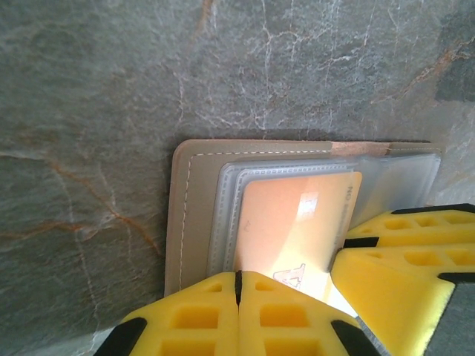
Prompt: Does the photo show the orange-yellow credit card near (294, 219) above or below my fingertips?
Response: In the photo, the orange-yellow credit card near (294, 219) is above the fingertips.

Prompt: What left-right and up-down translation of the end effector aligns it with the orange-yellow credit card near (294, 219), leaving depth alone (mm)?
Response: 19 mm right and 15 mm up in the end effector's frame.

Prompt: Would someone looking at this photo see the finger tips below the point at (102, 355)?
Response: No.

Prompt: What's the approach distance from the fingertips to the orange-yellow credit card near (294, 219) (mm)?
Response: 16 mm.

